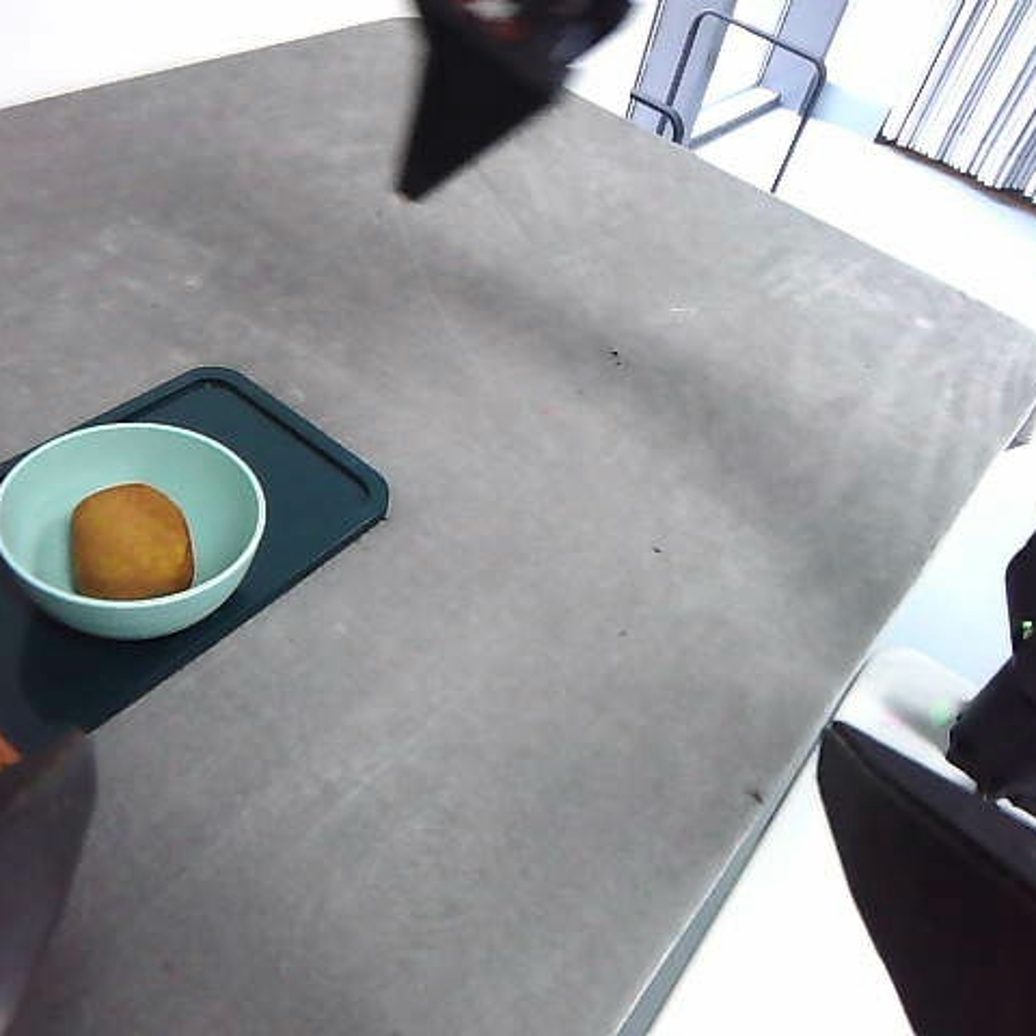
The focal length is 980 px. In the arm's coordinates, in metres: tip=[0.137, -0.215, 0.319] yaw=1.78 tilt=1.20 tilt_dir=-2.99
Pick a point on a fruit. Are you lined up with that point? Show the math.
Fruit: pixel (130, 542)
Spot straight below the gripper: below the picture
Gap right in the picture ≈ -0.122 m
Gap up in the picture ≈ 0.264 m
Picture right, in the arm's axes = (cos(yaw), sin(yaw)) = (cos(1.78), sin(1.78)) = (-0.208, 0.978)
Picture up, in the arm's axes = (-sin(yaw), cos(yaw)) = (-0.978, -0.208)
Move = gap right * picture right + gap up * picture up = -0.122 * (-0.208, 0.978) + 0.264 * (-0.978, -0.208) = (-0.233, -0.174) m
Goal = tip + move = (0.137, -0.215) + (-0.233, -0.174) = (-0.096, -0.389) m
Length of the move = sqrt((-0.233)^2 + (-0.174)^2) = 0.291 m
Lined up (within 0.02 m)? 0.291 >= 0.02, so no
